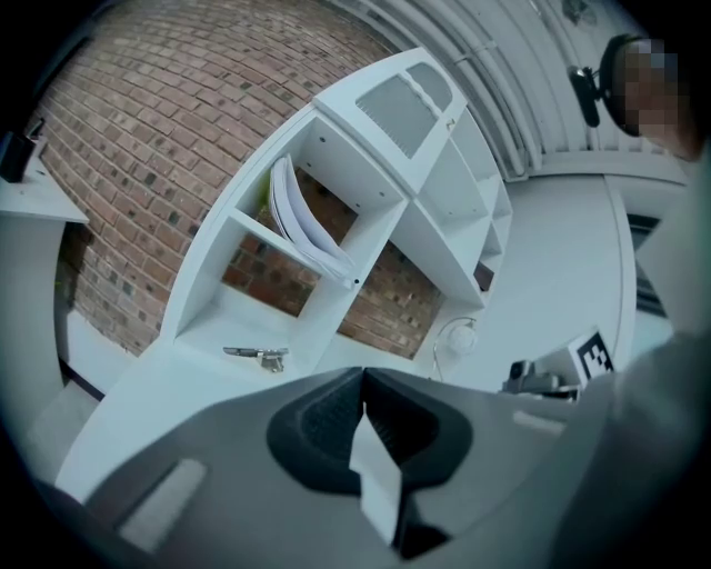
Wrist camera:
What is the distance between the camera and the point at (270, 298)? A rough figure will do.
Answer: about 54 cm
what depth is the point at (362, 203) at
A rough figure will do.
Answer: about 48 cm
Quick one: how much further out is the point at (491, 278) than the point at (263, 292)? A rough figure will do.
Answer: about 12 cm
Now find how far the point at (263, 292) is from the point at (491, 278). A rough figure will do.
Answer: about 93 cm
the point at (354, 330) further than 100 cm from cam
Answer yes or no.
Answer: no
